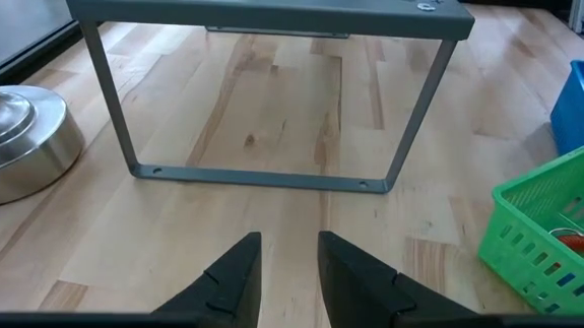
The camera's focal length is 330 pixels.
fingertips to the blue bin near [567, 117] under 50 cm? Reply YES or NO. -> YES
